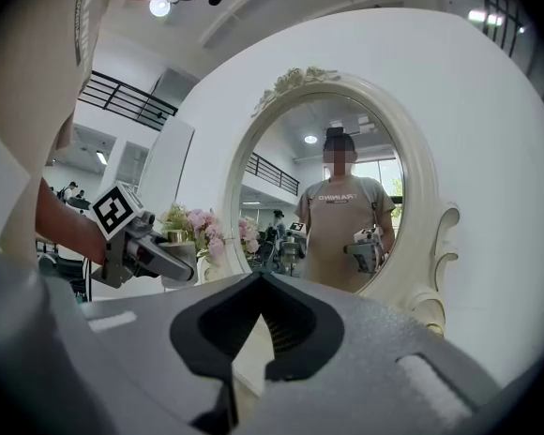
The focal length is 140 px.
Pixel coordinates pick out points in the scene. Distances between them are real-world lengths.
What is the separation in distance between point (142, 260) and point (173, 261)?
0.048 meters

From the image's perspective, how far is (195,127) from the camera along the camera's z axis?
39.07 inches

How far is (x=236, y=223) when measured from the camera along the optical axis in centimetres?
46.1

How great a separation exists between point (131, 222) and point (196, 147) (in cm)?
92.8

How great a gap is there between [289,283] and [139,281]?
1.244 meters

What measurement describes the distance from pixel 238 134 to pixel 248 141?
0.159 ft

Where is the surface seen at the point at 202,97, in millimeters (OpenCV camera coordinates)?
(-748, -1308, 1129)

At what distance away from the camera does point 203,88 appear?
1.247 meters

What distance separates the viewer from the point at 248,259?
42.2 centimetres

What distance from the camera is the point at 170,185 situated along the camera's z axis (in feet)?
2.965

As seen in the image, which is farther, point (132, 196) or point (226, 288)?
point (132, 196)

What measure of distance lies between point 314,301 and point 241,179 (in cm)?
45.5

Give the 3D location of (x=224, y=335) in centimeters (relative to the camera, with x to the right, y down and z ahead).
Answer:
(-2.6, 6.8, 6.7)

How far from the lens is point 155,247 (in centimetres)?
16.7

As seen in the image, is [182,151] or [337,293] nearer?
[337,293]

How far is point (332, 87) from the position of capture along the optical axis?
0.848 feet

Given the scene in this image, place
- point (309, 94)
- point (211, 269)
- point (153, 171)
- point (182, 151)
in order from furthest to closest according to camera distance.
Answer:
1. point (182, 151)
2. point (153, 171)
3. point (211, 269)
4. point (309, 94)

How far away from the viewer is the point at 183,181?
0.905 metres

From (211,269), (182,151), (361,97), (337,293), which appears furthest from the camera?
(182,151)

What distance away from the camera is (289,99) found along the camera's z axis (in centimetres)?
35.3

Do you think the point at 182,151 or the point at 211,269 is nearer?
the point at 211,269

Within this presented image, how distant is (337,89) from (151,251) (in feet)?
1.631

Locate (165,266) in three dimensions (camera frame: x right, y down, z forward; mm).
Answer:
(-146, 71, 163)
